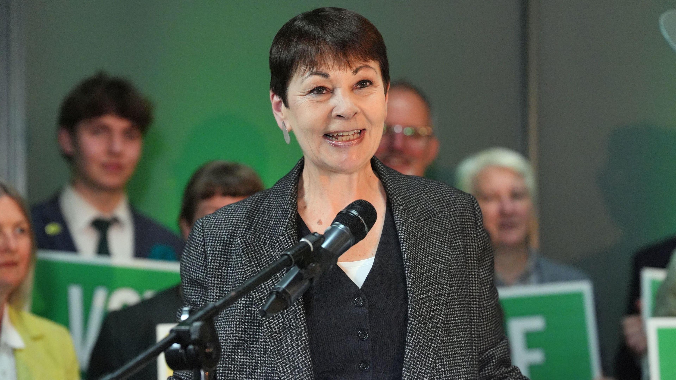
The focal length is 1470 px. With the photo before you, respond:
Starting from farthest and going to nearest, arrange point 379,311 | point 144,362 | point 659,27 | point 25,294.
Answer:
point 659,27
point 25,294
point 379,311
point 144,362

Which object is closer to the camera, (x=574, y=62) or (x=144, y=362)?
(x=144, y=362)

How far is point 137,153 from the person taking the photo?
26.1ft

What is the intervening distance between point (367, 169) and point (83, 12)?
4248 millimetres

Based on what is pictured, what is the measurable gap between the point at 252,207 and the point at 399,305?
55 centimetres

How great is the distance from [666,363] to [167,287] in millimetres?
3070

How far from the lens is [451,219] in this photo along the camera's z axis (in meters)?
3.73

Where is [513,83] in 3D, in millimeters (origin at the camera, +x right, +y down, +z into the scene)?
(1151, -701, 9602)

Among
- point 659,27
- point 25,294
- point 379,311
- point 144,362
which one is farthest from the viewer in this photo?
point 659,27

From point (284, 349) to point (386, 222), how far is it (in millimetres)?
529

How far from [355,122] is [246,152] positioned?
4.61 meters

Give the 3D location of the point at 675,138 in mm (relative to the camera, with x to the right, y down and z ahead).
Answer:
(1958, -300, 8492)

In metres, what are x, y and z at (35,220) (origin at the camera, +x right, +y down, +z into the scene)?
(-1.55, 0.16, 7.53)

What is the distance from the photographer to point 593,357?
27.1 feet

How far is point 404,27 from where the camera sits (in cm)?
900

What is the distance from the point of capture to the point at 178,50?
8133 millimetres

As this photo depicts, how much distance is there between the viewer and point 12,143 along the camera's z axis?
752 centimetres

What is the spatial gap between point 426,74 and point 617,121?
1220 millimetres

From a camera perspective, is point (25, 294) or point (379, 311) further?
point (25, 294)

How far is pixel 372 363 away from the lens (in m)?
3.43

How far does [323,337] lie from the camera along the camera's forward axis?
3.49 m

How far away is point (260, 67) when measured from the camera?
812 cm
